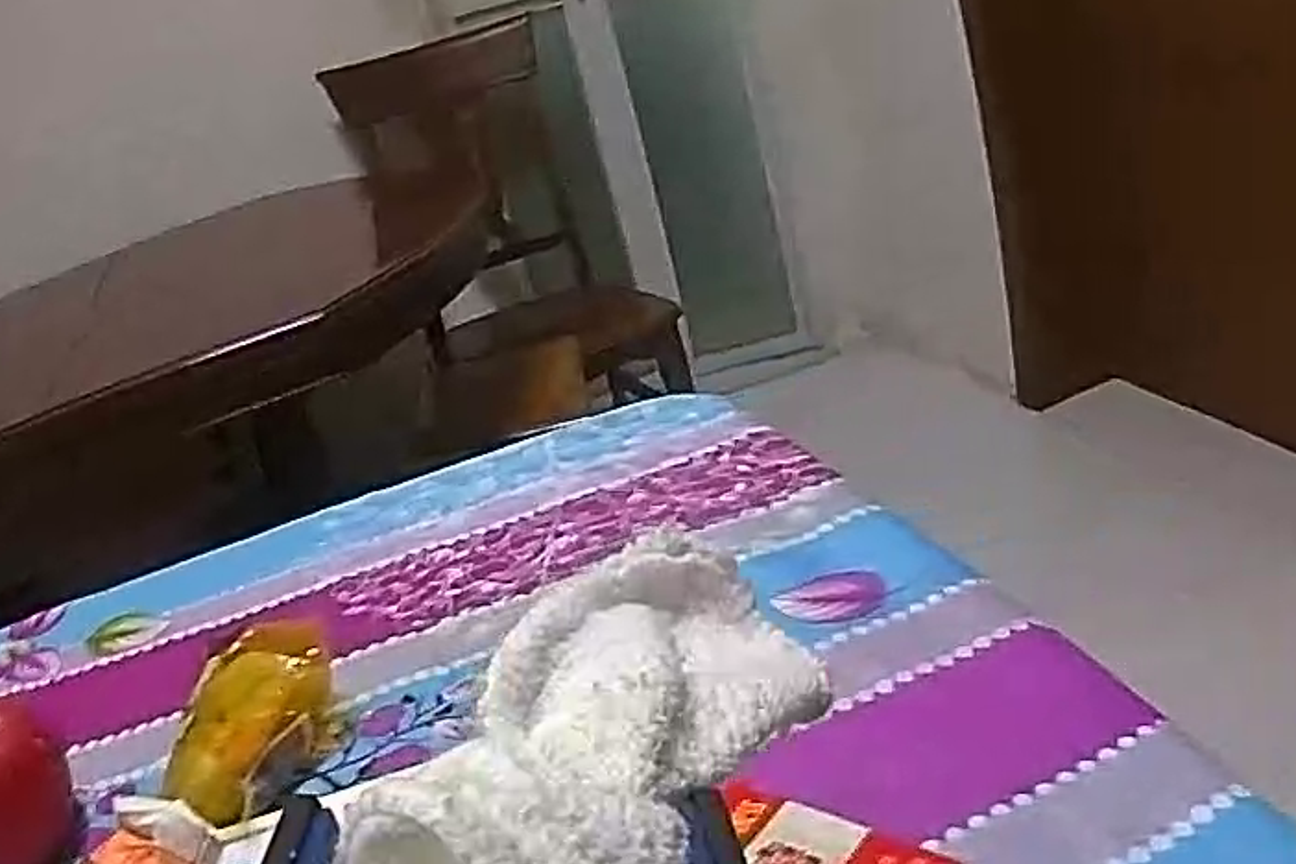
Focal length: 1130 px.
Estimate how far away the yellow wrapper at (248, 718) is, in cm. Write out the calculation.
Actual size ≈ 5.3 cm
Opposite edges: (202, 672), (304, 774)
Apparent size = √((304 − 202)² + (774 − 672)²) = 144 px
Distance from the camera = focal length × actual size / apparent size = 1130 × 5.3 / 144 = 41.6 cm
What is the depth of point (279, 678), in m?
0.404
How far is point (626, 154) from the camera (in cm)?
218.0
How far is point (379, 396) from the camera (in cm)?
178.9
